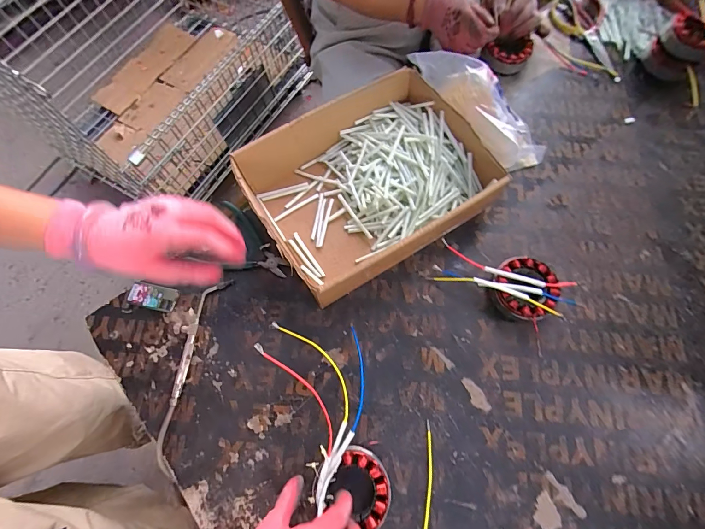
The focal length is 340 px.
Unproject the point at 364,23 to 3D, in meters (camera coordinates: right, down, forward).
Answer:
(0.026, -0.529, 0.739)

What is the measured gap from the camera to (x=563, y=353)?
0.465 m

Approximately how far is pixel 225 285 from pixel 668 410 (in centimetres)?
62.0

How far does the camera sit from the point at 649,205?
0.536m

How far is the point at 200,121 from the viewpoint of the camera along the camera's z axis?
0.962 metres

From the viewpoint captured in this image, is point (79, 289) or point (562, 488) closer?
point (562, 488)

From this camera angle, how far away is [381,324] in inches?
18.80

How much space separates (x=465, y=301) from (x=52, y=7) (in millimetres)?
1669

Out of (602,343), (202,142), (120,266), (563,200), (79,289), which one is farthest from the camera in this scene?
(79,289)

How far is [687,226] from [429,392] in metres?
0.487

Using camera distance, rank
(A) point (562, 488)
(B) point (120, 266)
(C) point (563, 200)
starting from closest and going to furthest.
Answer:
(B) point (120, 266) < (A) point (562, 488) < (C) point (563, 200)

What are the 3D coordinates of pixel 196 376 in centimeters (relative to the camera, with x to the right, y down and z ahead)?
(-21.3, 15.2, 45.9)

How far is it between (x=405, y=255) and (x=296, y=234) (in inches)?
6.63

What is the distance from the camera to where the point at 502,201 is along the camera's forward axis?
1.768 ft

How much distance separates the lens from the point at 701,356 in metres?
0.460

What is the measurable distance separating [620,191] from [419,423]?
489 millimetres

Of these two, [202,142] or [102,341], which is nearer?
[102,341]

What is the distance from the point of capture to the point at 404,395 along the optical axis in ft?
1.468

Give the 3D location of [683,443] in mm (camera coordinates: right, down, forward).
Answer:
(414, 224, 422)

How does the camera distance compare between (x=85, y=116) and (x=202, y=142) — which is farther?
(x=85, y=116)

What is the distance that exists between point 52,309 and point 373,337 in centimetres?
120.5

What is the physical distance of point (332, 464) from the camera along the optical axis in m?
0.378

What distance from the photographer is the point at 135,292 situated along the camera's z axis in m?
0.486
